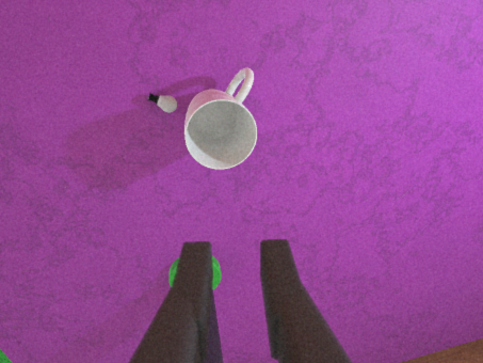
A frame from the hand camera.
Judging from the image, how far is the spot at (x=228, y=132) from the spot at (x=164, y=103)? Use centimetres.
9.4 cm
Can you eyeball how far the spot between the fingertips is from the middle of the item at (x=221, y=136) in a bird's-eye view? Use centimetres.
6.4 cm
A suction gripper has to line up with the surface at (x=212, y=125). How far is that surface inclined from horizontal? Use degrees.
0 degrees
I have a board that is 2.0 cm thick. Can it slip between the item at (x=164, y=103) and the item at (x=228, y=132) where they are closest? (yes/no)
no
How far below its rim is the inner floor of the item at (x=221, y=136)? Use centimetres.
8.6 cm
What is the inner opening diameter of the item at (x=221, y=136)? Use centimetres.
7.8 cm
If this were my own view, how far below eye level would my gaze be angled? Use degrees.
60 degrees
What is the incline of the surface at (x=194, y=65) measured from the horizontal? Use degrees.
0 degrees
